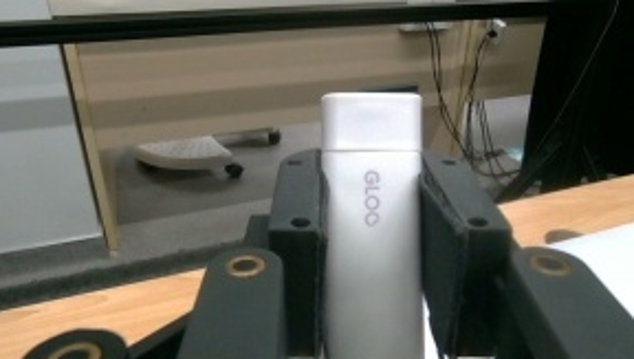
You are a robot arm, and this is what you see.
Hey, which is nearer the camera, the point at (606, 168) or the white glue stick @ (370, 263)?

the white glue stick @ (370, 263)

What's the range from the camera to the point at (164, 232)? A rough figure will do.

149 cm

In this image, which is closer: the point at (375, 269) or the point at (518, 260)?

the point at (518, 260)

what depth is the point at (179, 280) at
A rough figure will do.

40 cm

